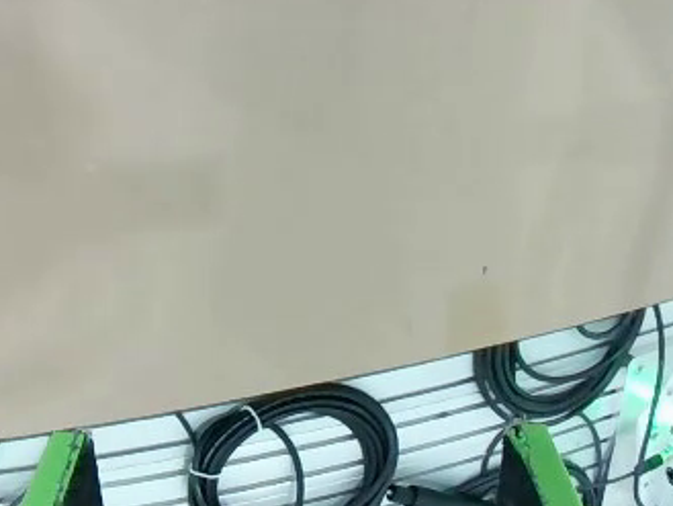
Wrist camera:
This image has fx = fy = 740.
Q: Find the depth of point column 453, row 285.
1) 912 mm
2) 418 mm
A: 2)
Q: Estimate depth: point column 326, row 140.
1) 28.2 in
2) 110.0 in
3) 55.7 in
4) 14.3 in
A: 4)
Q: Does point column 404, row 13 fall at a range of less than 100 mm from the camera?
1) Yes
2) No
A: 2)
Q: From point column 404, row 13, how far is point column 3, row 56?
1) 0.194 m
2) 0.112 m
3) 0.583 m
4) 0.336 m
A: 1)
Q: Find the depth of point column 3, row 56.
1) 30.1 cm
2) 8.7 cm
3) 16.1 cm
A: 1)
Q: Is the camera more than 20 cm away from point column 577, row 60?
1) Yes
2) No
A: 1)
